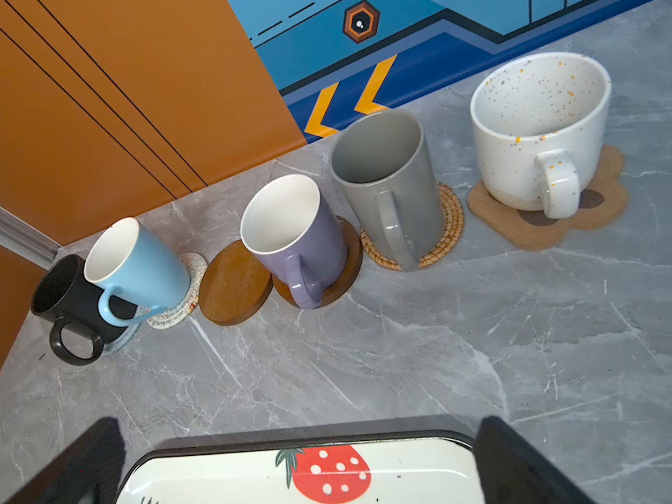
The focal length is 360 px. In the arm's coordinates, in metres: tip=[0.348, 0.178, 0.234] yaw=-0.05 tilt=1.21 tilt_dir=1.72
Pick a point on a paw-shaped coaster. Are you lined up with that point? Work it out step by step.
Paw-shaped coaster: at (602, 203)
Spot straight below the gripper: (450, 503)
Error right in the picture: about 0.171 m
Error up in the picture: about 0.186 m
Picture right, in the arm's axes = (cos(yaw), sin(yaw)) = (cos(-0.05), sin(-0.05)) = (0.999, -0.050)
Picture up, in the arm's axes = (-sin(yaw), cos(yaw)) = (0.050, 0.999)
Move = error right * picture right + error up * picture up = 0.171 * (0.999, -0.050) + 0.186 * (0.050, 0.999) = (0.180, 0.177) m
Target = tip + move = (0.348, 0.178) + (0.180, 0.177) = (0.528, 0.355) m
Distance to move = sqrt(0.180^2 + 0.177^2) = 0.252 m
Lined up (within 0.02 m)? 0.252 >= 0.02, so no
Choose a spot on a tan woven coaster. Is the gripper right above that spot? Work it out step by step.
Tan woven coaster: at (451, 232)
Spot straight below the gripper: (450, 503)
Error right in the picture: about 0.052 m
Error up in the picture: about 0.200 m
Picture right, in the arm's axes = (cos(yaw), sin(yaw)) = (cos(-0.05), sin(-0.05)) = (0.999, -0.050)
Picture up, in the arm's axes = (-sin(yaw), cos(yaw)) = (0.050, 0.999)
Move = error right * picture right + error up * picture up = 0.052 * (0.999, -0.050) + 0.200 * (0.050, 0.999) = (0.062, 0.197) m
Target = tip + move = (0.348, 0.178) + (0.062, 0.197) = (0.410, 0.375) m
Distance to move = sqrt(0.062^2 + 0.197^2) = 0.207 m
Lined up (within 0.02 m)? 0.207 >= 0.02, so no
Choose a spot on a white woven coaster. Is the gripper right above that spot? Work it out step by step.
White woven coaster: at (186, 296)
Spot straight below the gripper: (450, 503)
Error right in the picture: about -0.282 m
Error up in the picture: about 0.221 m
Picture right, in the arm's axes = (cos(yaw), sin(yaw)) = (cos(-0.05), sin(-0.05)) = (0.999, -0.050)
Picture up, in the arm's axes = (-sin(yaw), cos(yaw)) = (0.050, 0.999)
Move = error right * picture right + error up * picture up = -0.282 * (0.999, -0.050) + 0.221 * (0.050, 0.999) = (-0.271, 0.235) m
Target = tip + move = (0.348, 0.178) + (-0.271, 0.235) = (0.077, 0.413) m
Distance to move = sqrt((-0.271)^2 + 0.235^2) = 0.359 m
Lined up (within 0.02 m)? 0.359 >= 0.02, so no
